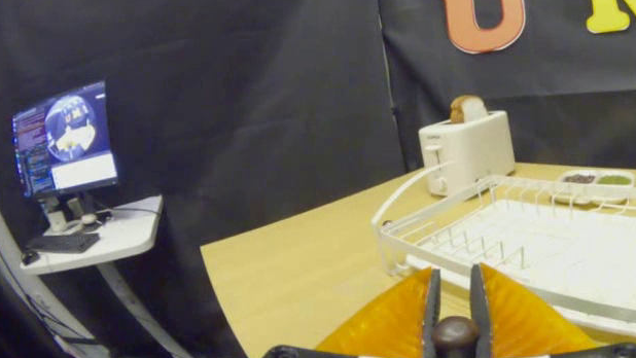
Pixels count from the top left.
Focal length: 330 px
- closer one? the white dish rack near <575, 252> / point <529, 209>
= white dish rack near <575, 252>
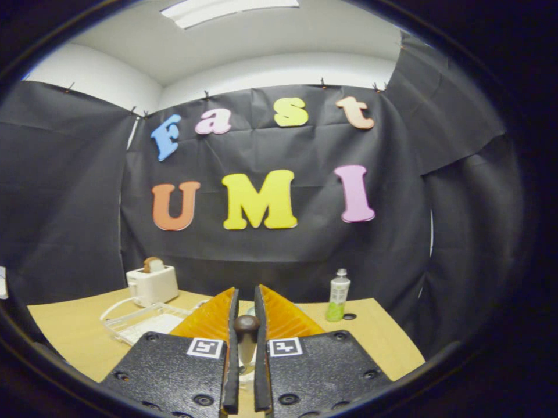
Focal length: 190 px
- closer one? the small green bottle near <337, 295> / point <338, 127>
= small green bottle near <337, 295>
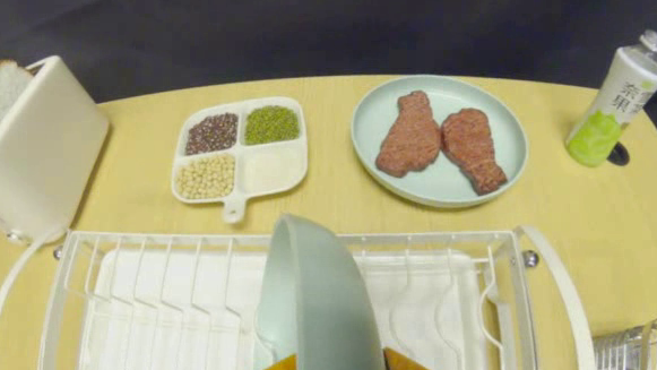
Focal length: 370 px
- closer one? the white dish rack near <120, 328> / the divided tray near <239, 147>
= white dish rack
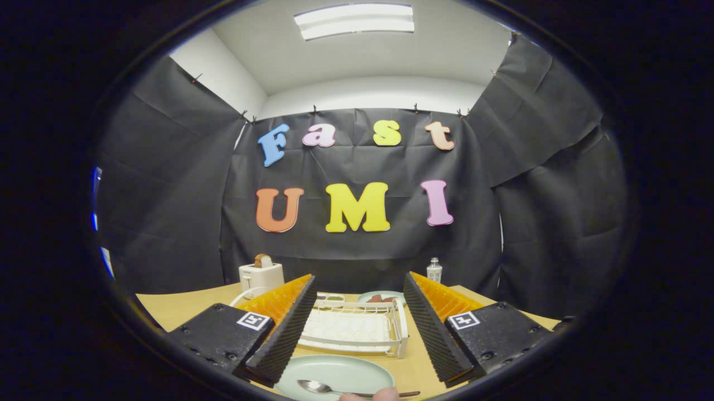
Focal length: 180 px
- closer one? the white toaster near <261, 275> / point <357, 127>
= white toaster near <261, 275>
